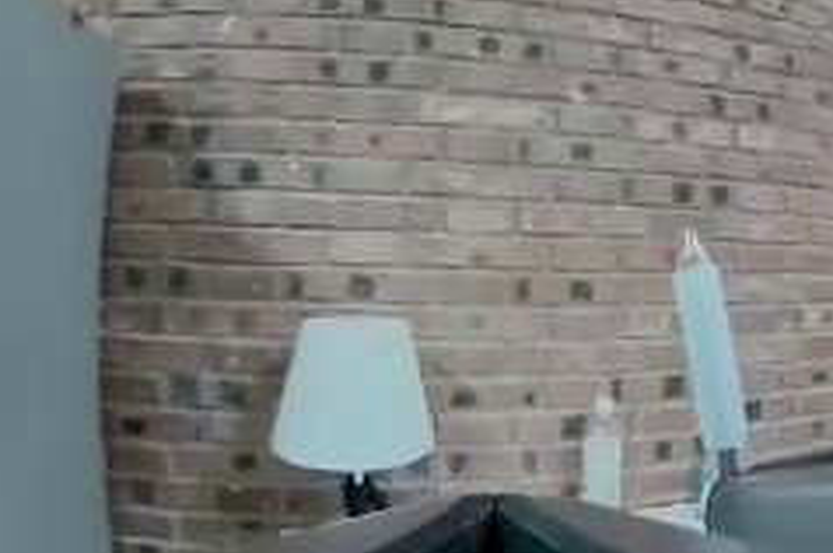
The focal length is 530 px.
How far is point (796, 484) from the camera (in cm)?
9.5
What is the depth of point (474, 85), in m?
0.865
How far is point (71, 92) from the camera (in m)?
0.580
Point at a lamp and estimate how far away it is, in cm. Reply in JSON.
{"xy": [355, 411], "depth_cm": 60.5}
